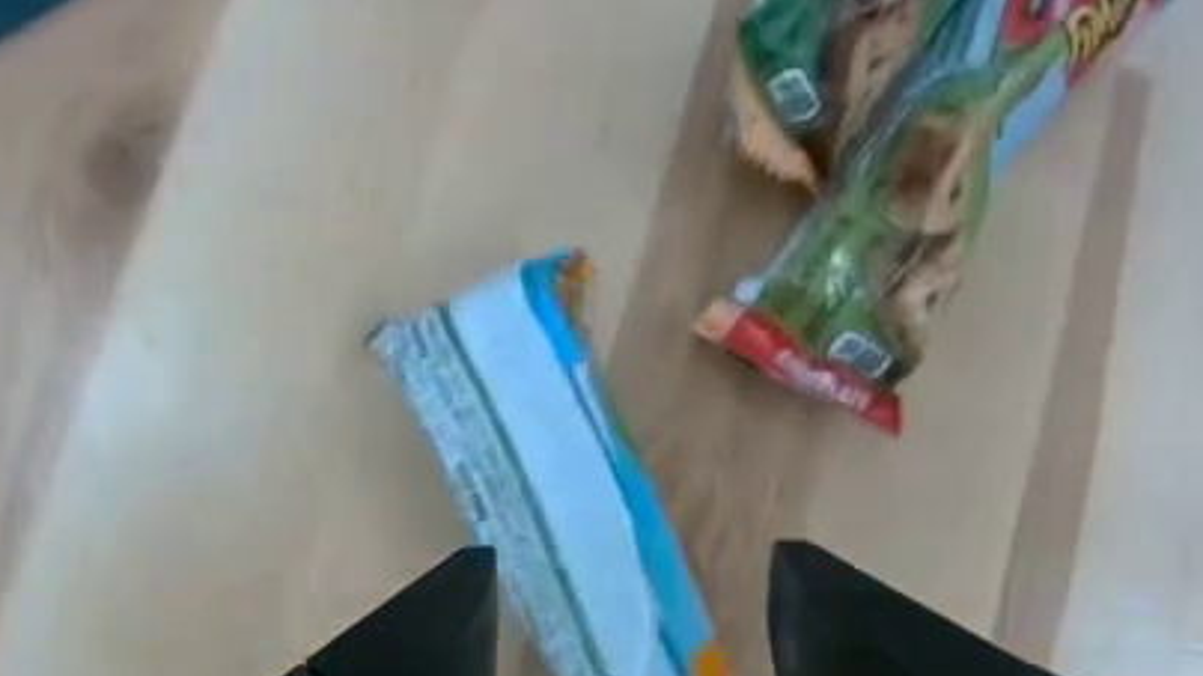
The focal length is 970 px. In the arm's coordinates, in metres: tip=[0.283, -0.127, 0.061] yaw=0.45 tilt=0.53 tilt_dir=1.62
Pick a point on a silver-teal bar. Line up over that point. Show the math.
Silver-teal bar: pixel (591, 570)
Where the gripper would land: (546, 580)
Offset right in the image ~ 0.007 m
Offset up in the image ~ 0.001 m
Image right, in the arm's axes = (cos(yaw), sin(yaw)) = (cos(0.45), sin(0.45)) = (0.900, 0.435)
Image up, in the arm's axes = (-sin(yaw), cos(yaw)) = (-0.435, 0.900)
Move = offset right * image right + offset up * image up = 0.007 * (0.900, 0.435) + 0.001 * (-0.435, 0.900) = (0.006, 0.004) m
New position = tip + move = (0.283, -0.127) + (0.006, 0.004) = (0.289, -0.123) m
Distance to move = sqrt(0.006**2 + 0.004**2) = 0.007 m
Already lined up (within 0.02 m)? 0.007 < 0.02, so yes
